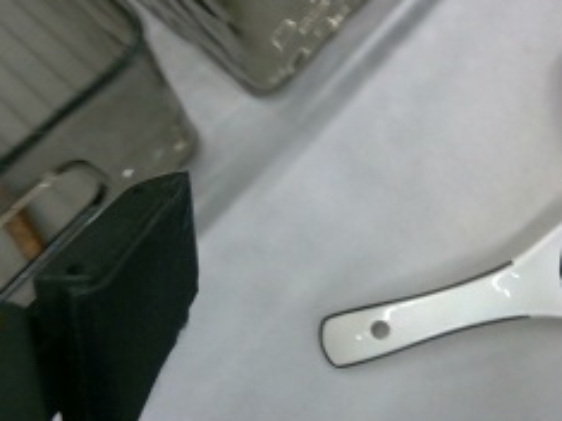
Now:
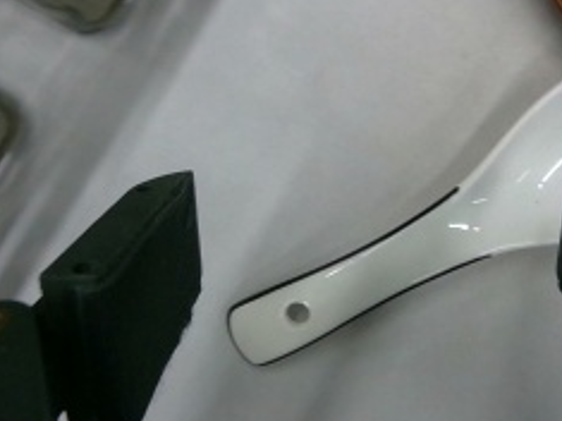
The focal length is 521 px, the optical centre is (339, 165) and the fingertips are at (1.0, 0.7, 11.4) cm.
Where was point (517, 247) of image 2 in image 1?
[550, 314]
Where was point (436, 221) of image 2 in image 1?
[491, 283]
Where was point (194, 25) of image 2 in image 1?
[336, 107]
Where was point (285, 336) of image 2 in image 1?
[366, 345]
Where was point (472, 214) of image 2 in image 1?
[518, 284]
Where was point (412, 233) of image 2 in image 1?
[473, 288]
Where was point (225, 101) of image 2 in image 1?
[348, 166]
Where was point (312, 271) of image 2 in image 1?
[393, 300]
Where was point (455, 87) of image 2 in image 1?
[516, 190]
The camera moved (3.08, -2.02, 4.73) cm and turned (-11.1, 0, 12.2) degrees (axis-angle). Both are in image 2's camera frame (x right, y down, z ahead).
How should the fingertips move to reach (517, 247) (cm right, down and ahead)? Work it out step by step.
Match in image 1: (550, 314)
Lens distortion: small
Without the rotation = (550, 314) rotated by (11.1, 0, -12.2) degrees = (560, 164)
Disparity in y = 164 − 247 = -83 px
Pixels from centre = 164 − 165 = -1 px
Depth = (focal length × move down − pixels from centre × move ahead) / disparity = (521 × (-2.02) − (-1) × 4.73) / (-83) = (-1052.42 − (-4.73)) / (-83) = -1047.69 / (-83) = 12.6 cm
Right of the camera = (x − centre x) × depth / focal length = (517 − 339) × 12.6 / 521 = 4.3 cm
Down from the camera = (y − centre y) × depth / focal length = (247 − 165) × 12.6 / 521 = 2.0 cm
From the fingertips = (right, down, depth) − fingertips = (4.3, 2.0, 12.6) − (1.0, 0.7, 11.4) = (3.3, 1.3, 1.2) cm
Would the fingertips close on that exact spot? maybe
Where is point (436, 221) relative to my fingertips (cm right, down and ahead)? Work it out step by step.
Match in image 1: (491, 283)
Lens distortion: small
Without the rotation = (491, 283) rotated by (11.1, 0, -12.2) degrees = (499, 147)
Disparity in y = 147 − 221 = -74 px
Pixels from centre = 147 − 165 = -18 px
Depth = (focal length × move down − pixels from centre × move ahead) / disparity = (521 × (-2.02) − (-18) × 4.73) / (-74) = (-1052.42 − (-85.14)) / (-74) = -967.28 / (-74) = 13.1 cm
Right of the camera = (x − centre x) × depth / focal length = (436 − 339) × 13.1 / 521 = 2.4 cm
Down from the camera = (y − centre y) × depth / focal length = (221 − 165) × 13.1 / 521 = 1.4 cm
From the fingertips = (right, down, depth) − fingertips = (2.4, 1.4, 13.1) − (1.0, 0.7, 11.4) = (1.4, 0.7, 1.7) cm
Would the fingertips close on that exact spot? maybe
